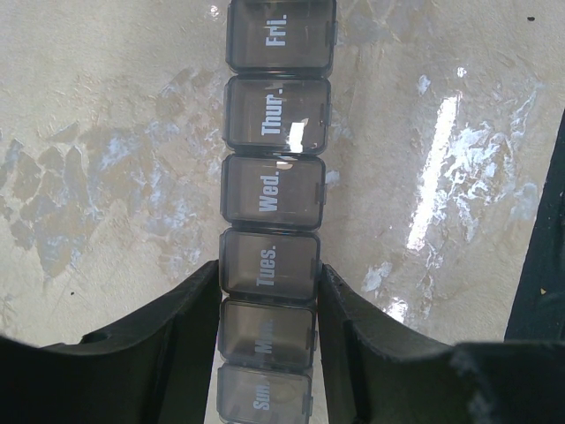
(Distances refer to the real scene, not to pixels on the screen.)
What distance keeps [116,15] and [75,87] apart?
0.050 metres

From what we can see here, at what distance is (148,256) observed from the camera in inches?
8.12

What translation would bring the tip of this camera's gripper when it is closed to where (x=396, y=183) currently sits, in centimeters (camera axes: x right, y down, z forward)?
(6.7, -4.1, 3.7)

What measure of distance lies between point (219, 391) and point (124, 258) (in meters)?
0.108

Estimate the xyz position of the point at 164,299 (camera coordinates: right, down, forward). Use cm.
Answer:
(-3.6, 2.4, 9.9)

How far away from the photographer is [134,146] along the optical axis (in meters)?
0.207

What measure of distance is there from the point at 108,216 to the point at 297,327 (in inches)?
5.65

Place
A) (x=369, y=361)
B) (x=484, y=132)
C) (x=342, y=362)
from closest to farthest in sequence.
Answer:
(x=369, y=361), (x=342, y=362), (x=484, y=132)

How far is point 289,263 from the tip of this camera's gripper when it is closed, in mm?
20

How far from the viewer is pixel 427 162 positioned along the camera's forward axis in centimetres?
18.3

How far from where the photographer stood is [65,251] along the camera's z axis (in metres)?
0.214

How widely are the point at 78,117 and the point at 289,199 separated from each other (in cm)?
16.4

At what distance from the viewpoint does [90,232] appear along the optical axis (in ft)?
0.694

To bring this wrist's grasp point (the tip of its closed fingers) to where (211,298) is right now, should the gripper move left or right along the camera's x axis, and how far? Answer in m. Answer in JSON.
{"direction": "left", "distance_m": 0.019}

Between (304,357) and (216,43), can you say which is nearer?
(304,357)

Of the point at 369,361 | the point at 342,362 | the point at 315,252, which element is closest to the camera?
the point at 369,361

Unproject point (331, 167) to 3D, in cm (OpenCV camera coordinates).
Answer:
(2.4, -2.6, 19.0)

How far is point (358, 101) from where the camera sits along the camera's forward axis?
0.616ft

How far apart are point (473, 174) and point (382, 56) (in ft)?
0.261

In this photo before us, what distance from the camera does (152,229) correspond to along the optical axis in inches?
8.10

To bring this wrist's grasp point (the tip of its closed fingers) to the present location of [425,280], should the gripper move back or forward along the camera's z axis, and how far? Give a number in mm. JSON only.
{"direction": "forward", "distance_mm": 36}

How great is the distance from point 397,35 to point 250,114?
0.362 ft

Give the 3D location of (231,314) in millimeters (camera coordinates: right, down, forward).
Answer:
(-23, 40, 138)

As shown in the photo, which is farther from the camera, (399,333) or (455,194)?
(455,194)

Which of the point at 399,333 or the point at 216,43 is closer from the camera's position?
the point at 399,333

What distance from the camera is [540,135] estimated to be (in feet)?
0.575

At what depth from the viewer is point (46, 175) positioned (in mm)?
215
